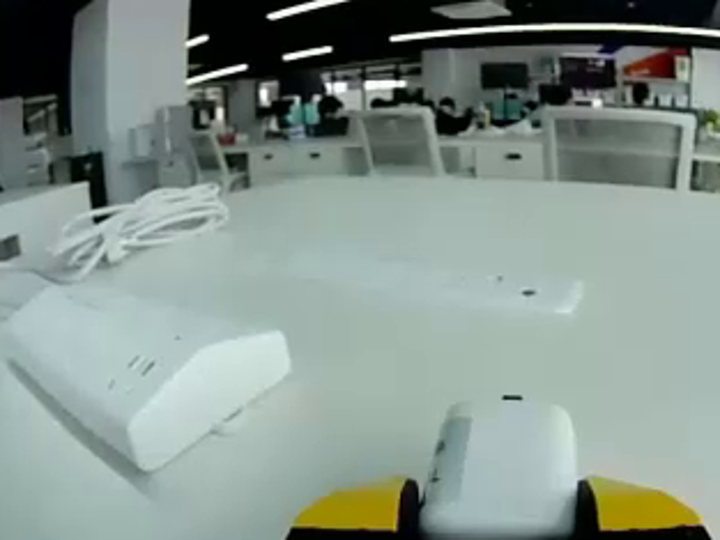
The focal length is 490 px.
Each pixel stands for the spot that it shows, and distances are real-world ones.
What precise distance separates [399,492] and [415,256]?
0.334 metres

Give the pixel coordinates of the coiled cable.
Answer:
(146, 224)

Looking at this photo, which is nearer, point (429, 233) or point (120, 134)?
point (429, 233)

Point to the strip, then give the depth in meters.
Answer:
(146,371), 0.185 meters

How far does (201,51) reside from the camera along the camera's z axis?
17.593 feet

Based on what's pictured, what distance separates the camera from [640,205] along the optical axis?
599 millimetres

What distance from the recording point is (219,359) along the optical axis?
19.4cm

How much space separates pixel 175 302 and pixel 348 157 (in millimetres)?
2477

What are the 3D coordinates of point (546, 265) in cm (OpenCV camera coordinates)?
(15.0, -0.4, 37.4)

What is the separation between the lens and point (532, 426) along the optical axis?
0.364 feet

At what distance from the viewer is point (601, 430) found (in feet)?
0.545

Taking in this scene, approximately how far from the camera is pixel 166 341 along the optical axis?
203mm

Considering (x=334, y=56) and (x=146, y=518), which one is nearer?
(x=146, y=518)

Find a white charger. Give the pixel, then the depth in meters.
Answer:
(500,472), 0.100 meters

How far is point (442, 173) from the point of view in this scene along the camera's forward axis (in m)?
2.362

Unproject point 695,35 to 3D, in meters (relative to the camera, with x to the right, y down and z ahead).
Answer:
(3.272, -2.518, 3.697)

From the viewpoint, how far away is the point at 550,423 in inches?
4.36

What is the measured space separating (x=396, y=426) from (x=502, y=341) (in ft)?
0.304

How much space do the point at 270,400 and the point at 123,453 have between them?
74 mm

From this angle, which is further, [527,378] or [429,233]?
[429,233]
